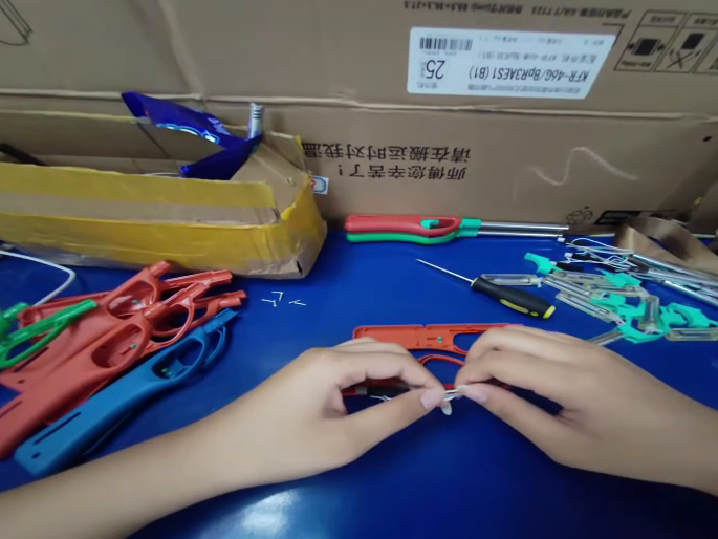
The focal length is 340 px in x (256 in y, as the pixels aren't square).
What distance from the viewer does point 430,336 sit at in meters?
0.281

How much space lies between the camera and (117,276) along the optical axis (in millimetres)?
382

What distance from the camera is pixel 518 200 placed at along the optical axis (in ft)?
1.212

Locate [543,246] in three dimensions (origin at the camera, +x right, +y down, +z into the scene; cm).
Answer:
(23.2, -3.8, 39.7)

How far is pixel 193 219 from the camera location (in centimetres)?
27.6

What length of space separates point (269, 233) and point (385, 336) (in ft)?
0.480

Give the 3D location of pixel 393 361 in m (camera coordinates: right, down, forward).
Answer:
(0.020, 0.070, 0.184)

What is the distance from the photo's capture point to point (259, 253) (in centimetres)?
30.4

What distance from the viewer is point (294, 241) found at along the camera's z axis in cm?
30.9

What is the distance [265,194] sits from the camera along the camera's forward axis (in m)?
0.248

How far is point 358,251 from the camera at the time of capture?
0.388 metres

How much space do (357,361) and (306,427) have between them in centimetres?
4.6

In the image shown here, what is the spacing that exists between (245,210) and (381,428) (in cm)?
21.4

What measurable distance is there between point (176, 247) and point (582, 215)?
43.4 cm

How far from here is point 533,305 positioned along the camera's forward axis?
0.940 feet

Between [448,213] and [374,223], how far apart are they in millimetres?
90

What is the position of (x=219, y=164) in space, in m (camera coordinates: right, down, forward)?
(-0.094, -0.096, 0.259)

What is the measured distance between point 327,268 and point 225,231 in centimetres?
11.5
